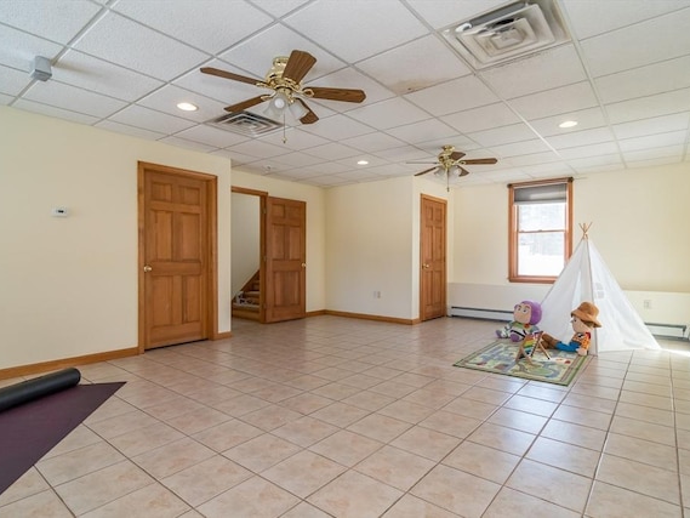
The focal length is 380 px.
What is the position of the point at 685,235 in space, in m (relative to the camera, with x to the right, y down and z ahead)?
(5.21, -0.35, 5.63)

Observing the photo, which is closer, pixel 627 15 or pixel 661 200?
pixel 627 15

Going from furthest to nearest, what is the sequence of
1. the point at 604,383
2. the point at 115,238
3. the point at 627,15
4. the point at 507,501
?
the point at 115,238 → the point at 604,383 → the point at 627,15 → the point at 507,501

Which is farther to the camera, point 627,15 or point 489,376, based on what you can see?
point 489,376

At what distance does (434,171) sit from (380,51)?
10.4 feet

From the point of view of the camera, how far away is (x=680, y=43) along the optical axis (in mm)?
2485

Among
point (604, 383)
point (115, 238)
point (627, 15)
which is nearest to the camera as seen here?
point (627, 15)

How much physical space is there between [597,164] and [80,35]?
6563 mm

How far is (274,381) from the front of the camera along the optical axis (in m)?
3.75

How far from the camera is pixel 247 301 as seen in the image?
8225mm

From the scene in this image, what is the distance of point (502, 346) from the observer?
509 cm

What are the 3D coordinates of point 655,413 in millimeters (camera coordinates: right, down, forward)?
(2451, 1215, 2913)

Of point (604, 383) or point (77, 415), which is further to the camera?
point (604, 383)

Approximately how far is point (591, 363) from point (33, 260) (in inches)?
245

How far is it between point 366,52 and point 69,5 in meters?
1.84

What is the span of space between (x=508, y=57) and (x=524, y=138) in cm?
213

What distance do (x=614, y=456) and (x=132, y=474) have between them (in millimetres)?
2863

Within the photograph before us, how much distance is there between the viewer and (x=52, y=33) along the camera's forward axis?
260 centimetres

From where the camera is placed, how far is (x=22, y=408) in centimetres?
319

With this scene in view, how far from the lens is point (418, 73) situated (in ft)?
9.91

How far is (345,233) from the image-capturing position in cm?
776

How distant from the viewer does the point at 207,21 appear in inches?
95.3

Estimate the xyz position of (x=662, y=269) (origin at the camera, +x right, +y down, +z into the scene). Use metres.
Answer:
(5.01, 0.17, 5.82)
